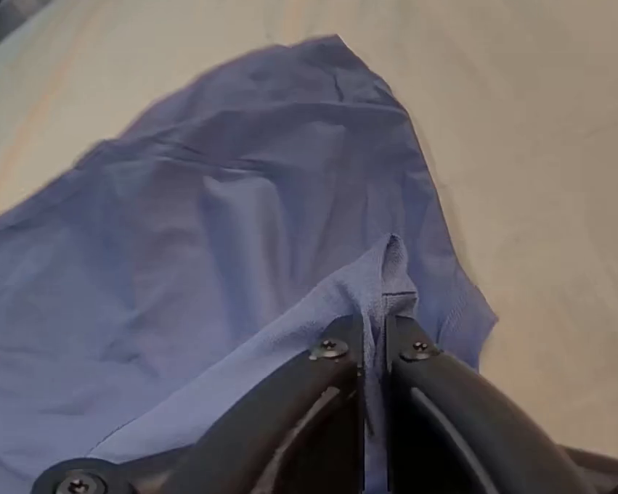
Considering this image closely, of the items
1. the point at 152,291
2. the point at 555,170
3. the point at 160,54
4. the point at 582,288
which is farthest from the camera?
the point at 160,54

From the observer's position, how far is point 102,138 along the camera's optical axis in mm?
347

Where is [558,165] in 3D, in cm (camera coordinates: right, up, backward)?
(12.1, 3.5, -17.3)

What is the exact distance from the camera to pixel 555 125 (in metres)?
0.18

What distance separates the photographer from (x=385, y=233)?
19.3cm

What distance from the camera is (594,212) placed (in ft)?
0.52

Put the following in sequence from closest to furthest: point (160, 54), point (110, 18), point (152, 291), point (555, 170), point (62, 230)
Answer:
1. point (555, 170)
2. point (152, 291)
3. point (62, 230)
4. point (160, 54)
5. point (110, 18)

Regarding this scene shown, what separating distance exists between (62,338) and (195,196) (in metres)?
0.15

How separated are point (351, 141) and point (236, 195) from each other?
2.79 inches

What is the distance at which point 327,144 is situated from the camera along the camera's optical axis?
221 mm

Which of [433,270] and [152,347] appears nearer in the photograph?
[433,270]

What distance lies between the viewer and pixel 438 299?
0.17 m

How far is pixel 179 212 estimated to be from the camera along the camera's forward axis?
245mm

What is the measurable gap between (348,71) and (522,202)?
0.440ft

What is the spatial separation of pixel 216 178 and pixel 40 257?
19.6 cm

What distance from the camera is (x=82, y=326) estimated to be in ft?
0.85

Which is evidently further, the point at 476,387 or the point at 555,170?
the point at 555,170

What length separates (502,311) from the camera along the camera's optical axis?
0.541ft

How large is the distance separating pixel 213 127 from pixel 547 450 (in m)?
0.24

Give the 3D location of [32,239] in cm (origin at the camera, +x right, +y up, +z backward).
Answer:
(-25.2, -0.7, -32.9)

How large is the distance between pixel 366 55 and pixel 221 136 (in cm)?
11.1

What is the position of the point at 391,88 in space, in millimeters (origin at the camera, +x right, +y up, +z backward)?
(49, 95, -233)

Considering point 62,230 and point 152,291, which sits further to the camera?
point 62,230
